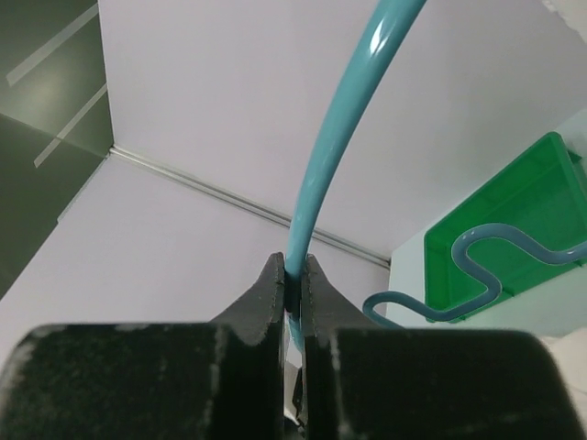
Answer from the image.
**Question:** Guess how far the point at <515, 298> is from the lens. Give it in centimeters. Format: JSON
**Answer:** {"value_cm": 63.3}

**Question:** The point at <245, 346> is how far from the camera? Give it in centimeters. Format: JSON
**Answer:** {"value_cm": 4.2}

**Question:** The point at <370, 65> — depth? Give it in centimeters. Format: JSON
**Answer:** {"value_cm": 7.5}

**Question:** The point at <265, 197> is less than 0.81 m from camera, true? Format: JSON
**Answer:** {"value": false}

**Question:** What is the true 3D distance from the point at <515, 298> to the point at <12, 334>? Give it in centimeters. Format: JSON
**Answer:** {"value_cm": 102.3}

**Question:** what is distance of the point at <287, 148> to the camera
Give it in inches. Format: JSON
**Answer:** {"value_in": 36.2}

